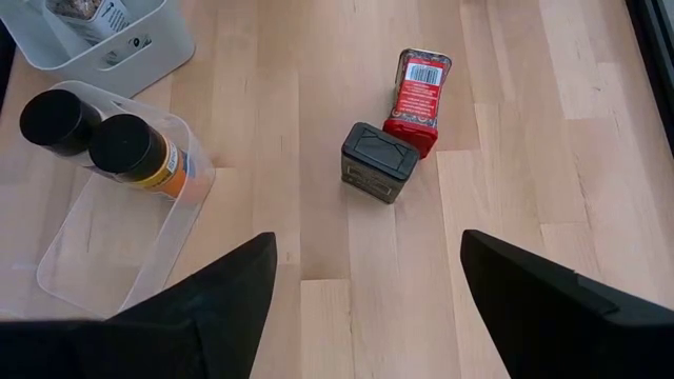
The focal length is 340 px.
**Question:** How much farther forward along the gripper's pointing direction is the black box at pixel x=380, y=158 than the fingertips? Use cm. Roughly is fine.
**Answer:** 16

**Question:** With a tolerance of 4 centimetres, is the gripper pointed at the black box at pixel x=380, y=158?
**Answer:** Yes.

